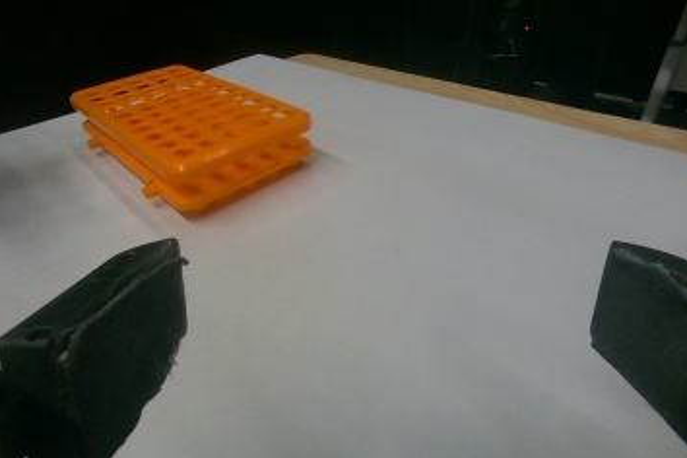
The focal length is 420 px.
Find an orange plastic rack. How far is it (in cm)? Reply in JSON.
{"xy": [204, 136], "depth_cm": 31.7}
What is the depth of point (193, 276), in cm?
26.4
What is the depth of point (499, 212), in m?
0.295
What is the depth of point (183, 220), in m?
0.316
